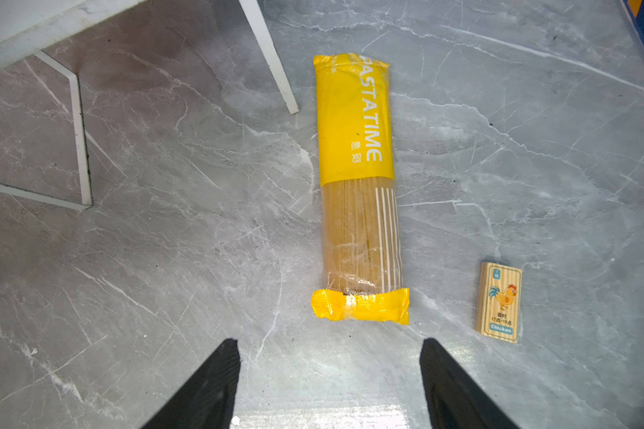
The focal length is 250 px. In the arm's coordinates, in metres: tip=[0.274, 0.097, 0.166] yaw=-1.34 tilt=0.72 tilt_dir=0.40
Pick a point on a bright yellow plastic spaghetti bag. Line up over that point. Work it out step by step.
Bright yellow plastic spaghetti bag: at (364, 293)
Where the gripper would land: (352, 309)
Offset right in the picture ≈ 0.011 m
Offset up in the picture ≈ 0.013 m
Picture right, in the arm's axes = (cos(yaw), sin(yaw)) = (cos(-1.34), sin(-1.34)) = (0.229, -0.973)
Picture up, in the arm's axes = (-sin(yaw), cos(yaw)) = (0.973, 0.229)
Move = offset right · picture right + offset up · picture up = 0.011 · (0.229, -0.973) + 0.013 · (0.973, 0.229) = (0.015, -0.008) m
Goal = tip + move = (0.274, 0.097) + (0.015, -0.008) = (0.289, 0.089) m
Length of the move = √(0.015² + (-0.008)²) = 0.017 m
Lined up before the move (within 0.02 m)? 0.017 < 0.02, so yes
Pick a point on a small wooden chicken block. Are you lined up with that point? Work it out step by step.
Small wooden chicken block: at (500, 278)
Where the gripper would land: (352, 309)
Offset right in the picture ≈ 0.133 m
Offset up in the picture ≈ 0.024 m
Picture right, in the arm's axes = (cos(yaw), sin(yaw)) = (cos(-1.34), sin(-1.34)) = (0.229, -0.973)
Picture up, in the arm's axes = (-sin(yaw), cos(yaw)) = (0.973, 0.229)
Move = offset right · picture right + offset up · picture up = 0.133 · (0.229, -0.973) + 0.024 · (0.973, 0.229) = (0.054, -0.124) m
Goal = tip + move = (0.274, 0.097) + (0.054, -0.124) = (0.328, -0.027) m
Length of the move = √(0.054² + (-0.124)²) = 0.135 m
Lined up (within 0.02 m)? 0.135 ≥ 0.02, so no
